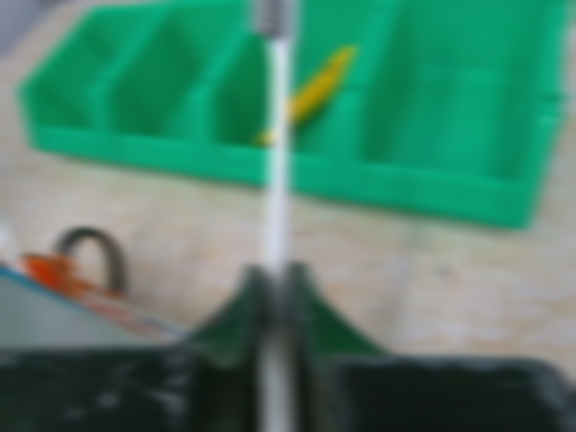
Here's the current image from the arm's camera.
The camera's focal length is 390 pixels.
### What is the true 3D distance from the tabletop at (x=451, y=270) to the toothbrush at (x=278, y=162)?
7 inches

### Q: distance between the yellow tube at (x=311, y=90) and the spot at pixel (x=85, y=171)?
11 inches

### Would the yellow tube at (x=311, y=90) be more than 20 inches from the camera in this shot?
no

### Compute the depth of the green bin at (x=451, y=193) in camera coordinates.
10 inches

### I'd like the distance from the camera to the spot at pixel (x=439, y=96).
13 inches

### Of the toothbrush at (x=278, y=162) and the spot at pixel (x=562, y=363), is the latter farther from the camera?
yes

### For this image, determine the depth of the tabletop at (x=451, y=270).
10 inches

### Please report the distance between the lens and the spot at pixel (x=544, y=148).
8 inches

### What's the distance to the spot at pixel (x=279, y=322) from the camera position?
5 inches

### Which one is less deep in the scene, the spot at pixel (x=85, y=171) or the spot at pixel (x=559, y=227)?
the spot at pixel (x=559, y=227)

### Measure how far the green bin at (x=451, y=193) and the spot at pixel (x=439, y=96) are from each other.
5 inches

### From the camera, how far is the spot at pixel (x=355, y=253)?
11 inches

